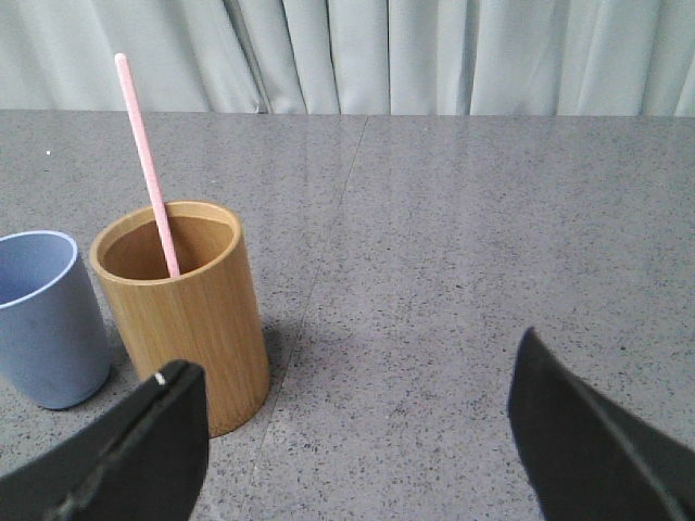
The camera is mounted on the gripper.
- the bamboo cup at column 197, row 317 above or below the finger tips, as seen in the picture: above
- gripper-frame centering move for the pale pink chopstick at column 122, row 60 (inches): left by 5.2, up by 2.5
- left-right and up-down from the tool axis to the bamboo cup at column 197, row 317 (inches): left by 3.3, down by 2.5
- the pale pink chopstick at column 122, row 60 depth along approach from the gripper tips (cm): 23.0
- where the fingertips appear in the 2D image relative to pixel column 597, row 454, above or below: above
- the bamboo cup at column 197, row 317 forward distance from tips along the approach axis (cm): 15.7
